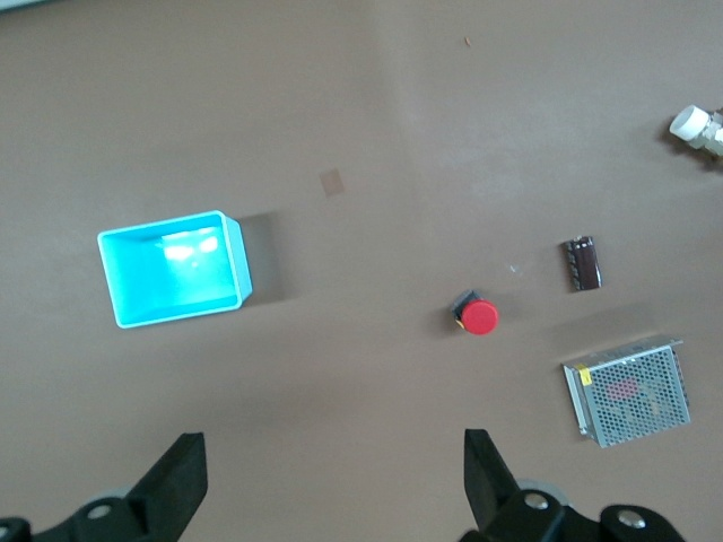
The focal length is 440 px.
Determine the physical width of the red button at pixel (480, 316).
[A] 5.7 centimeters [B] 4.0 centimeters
B
